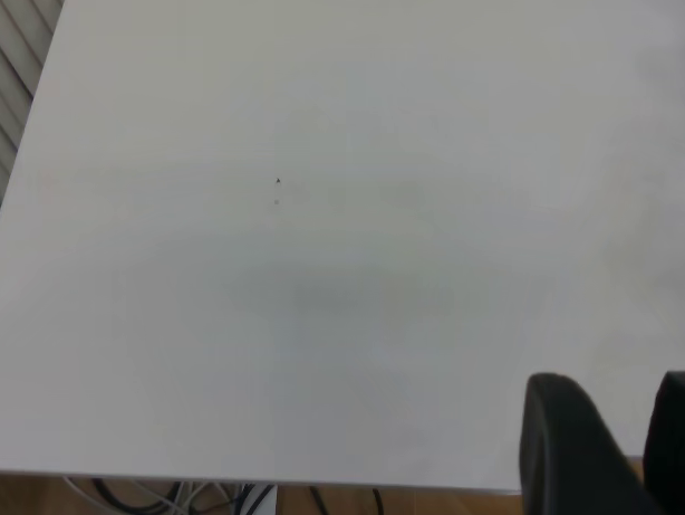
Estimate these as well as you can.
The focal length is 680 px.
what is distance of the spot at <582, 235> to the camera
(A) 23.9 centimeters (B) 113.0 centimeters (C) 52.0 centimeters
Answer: C
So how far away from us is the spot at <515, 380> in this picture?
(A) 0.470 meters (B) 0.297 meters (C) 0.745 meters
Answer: A
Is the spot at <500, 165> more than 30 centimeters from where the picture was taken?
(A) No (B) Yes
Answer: B
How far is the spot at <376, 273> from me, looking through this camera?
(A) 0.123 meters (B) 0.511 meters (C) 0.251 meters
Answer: B
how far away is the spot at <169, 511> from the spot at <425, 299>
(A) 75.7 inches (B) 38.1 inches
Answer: B
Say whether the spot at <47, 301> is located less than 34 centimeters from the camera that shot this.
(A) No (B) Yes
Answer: A
